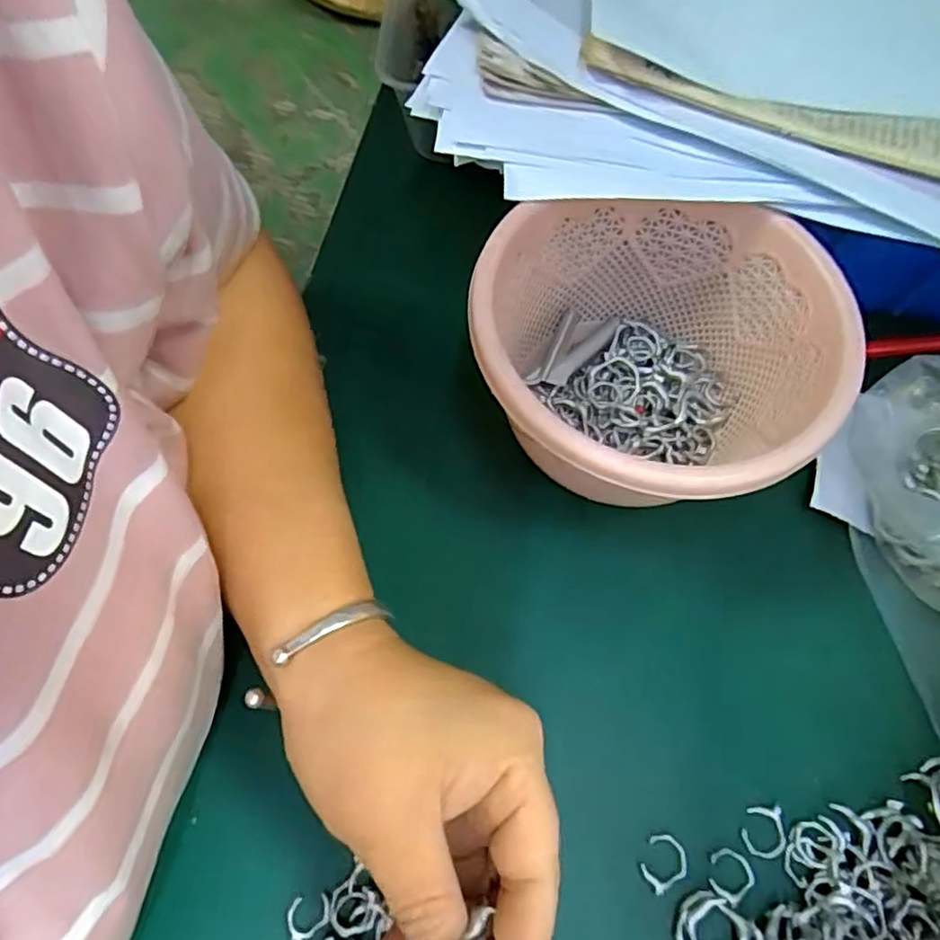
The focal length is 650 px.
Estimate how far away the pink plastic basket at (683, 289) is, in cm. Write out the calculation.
Edges: (472, 353), (865, 353)
Physical size ≈ 17.2 cm
Size in pixels = 865 - 472 = 393 px
Depth = focal length × physical size / size in pixels = 650 × 17.2 / 393 = 28.4 cm
